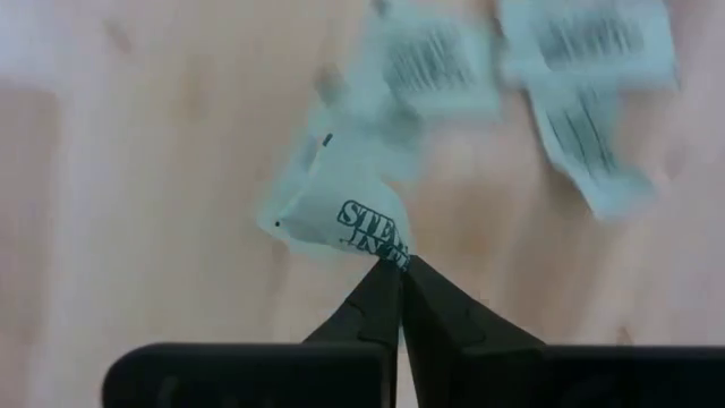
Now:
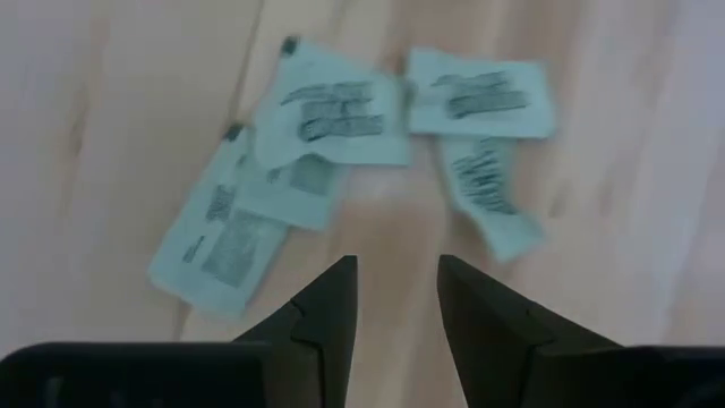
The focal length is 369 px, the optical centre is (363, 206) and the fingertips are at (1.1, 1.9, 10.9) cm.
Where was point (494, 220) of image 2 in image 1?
[595, 177]
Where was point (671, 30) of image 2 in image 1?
out of view
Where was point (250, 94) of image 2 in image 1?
[341, 56]
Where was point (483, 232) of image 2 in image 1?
[580, 189]
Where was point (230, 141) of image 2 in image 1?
[324, 100]
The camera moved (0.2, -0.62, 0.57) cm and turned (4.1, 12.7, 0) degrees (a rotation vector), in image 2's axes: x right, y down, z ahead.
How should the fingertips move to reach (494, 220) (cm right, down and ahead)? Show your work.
In image 1: (595, 177)
Lens distortion: small
With the camera's turn undone = (595, 177) rotated by (-4.1, -12.7, 0) degrees = (493, 205)
Disparity in y = 205 - 220 = -15 px
Pixels from centre = 205 - 206 = -1 px
Depth = (focal length * move down - pixels from centre * move ahead) / disparity = (369 * (-0.62) - (-1) * 0.57) / (-15) = (-228.78 - (-0.57)) / (-15) = -228.21 / (-15) = 15.2 cm
Right of the camera = (x - centre x) * depth / focal length = (494 - 363) * 15.2 / 369 = 5.4 cm
Down from the camera = (y - centre y) * depth / focal length = (220 - 206) * 15.2 / 369 = 0.6 cm
From the fingertips = (right, down, depth) - fingertips = (5.4, 0.6, 15.2) - (1.1, 1.9, 10.9) = (4.3, -1.3, 4.3) cm
Is that point where the fingertips would close? no
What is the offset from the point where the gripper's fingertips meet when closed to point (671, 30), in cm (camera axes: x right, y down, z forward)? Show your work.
In image 1: out of view, so can't triangulate
Depth by eye ≈ 16.8 cm
Right of the camera ≈ 14.2 cm
Down from the camera ≈ -8.1 cm
From the fingertips = (right, down, depth) - fingertips = (14.2, -8.1, 16.8) - (1.1, 1.9, 10.9) = (13.1, -10.0, 5.9) cm
Is that point where the fingertips would close? no
